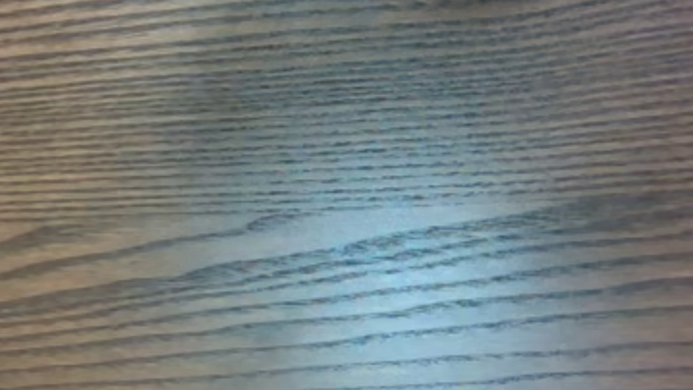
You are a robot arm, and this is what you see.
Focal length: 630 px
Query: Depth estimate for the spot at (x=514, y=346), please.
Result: ~195 millimetres
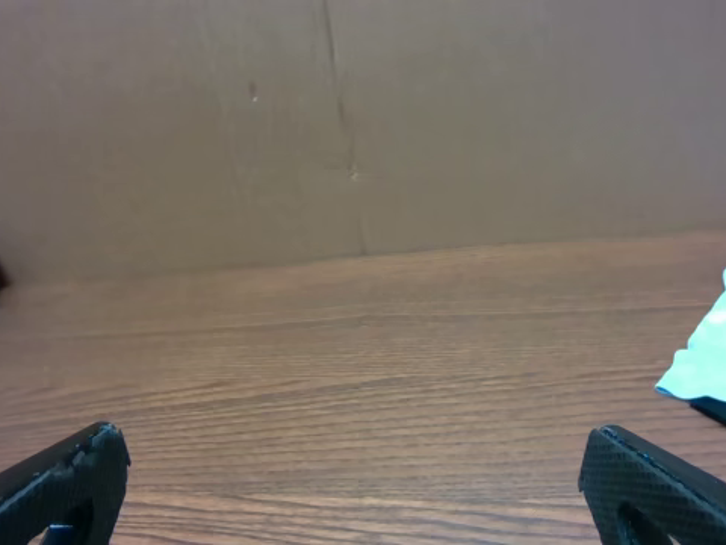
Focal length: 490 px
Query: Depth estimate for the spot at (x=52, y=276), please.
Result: ~735 millimetres
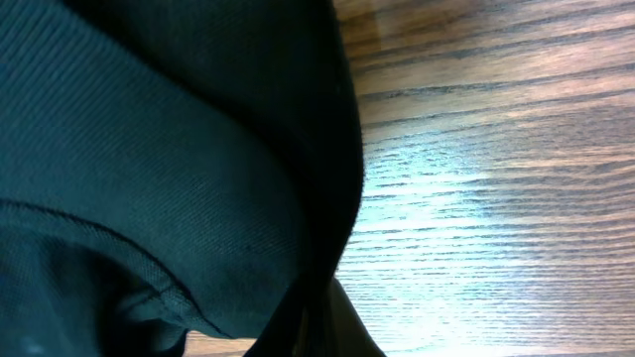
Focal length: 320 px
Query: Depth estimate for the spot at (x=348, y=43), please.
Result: ~97 millimetres
